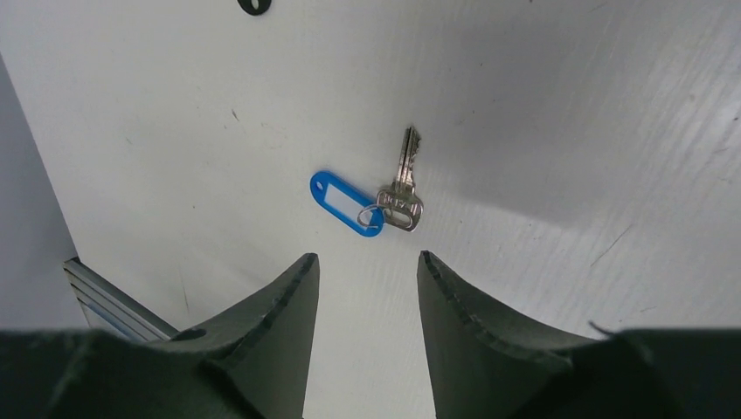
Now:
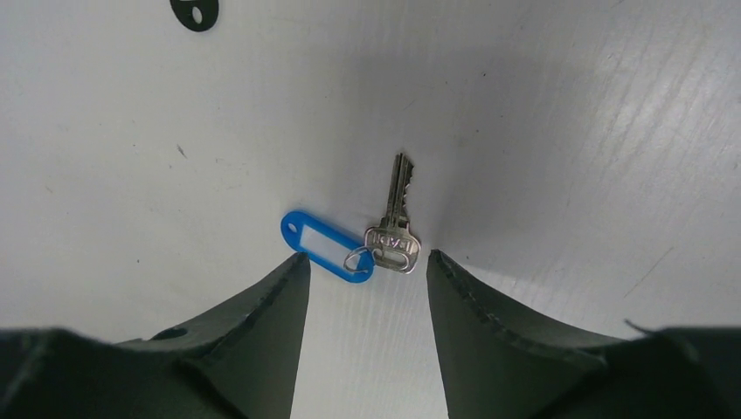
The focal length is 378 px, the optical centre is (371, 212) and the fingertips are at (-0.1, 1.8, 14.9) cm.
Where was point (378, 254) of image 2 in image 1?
[387, 213]
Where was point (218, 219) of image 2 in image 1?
[260, 174]
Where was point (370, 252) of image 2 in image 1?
[380, 210]
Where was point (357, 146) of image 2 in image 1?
[376, 118]
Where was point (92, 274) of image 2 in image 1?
[156, 215]
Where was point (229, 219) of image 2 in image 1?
[269, 174]
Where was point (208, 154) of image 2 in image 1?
[256, 119]
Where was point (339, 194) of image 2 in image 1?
[359, 157]
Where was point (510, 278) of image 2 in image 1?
[496, 242]
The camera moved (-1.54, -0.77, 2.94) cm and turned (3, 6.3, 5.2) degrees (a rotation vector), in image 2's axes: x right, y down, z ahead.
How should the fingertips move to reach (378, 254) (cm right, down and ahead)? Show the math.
Match in image 1: (387, 213)
Lens distortion: small
Corrected for the turn = (387, 213) rotated by (-3, -6.3, -5.2) degrees = (346, 233)
Parallax in x = 346 − 378 = -32 px
Pixels from centre = 346 − 371 = -25 px
Depth = (focal length × move right − pixels from centre × move ahead) / parallax = (378 × (-1.54) − (-25) × 2.94) / (-32) = (-582.12 − (-73.5)) / (-32) = -508.62 / (-32) = 15.9 cm
Right of the camera = (x − centre x) × depth / focal length = (378 − 371) × 15.9 / 378 = 0.3 cm
Down from the camera = (y − centre y) × depth / focal length = (254 − 212) × 15.9 / 378 = 1.8 cm
From the fingertips = (right, down, depth) − fingertips = (0.3, 1.8, 15.9) − (-0.1, 1.8, 14.9) = (0.4, 0.0, 1.0) cm
Between the fingers? maybe
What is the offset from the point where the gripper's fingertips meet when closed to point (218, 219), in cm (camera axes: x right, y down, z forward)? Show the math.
Match in image 1: (260, 174)
Lens distortion: small
Corrected for the turn = (260, 174) rotated by (-3, -6.3, -5.2) degrees = (211, 205)
Parallax in y = 205 − 219 = -14 px
Pixels from centre = 205 − 212 = -7 px
Depth = (focal length × move down − pixels from centre × move ahead) / parallax = (378 × (-0.77) − (-7) × 2.94) / (-14) = (-291.06 − (-20.58)) / (-14) = -270.48 / (-14) = 19.3 cm
Right of the camera = (x − centre x) × depth / focal length = (218 − 371) × 19.3 / 378 = -7.8 cm
Down from the camera = (y − centre y) × depth / focal length = (219 − 212) × 19.3 / 378 = 0.4 cm
From the fingertips = (right, down, depth) − fingertips = (-7.8, 0.4, 19.3) − (-0.1, 1.8, 14.9) = (-7.7, -1.4, 4.4) cm
Between the fingers? no
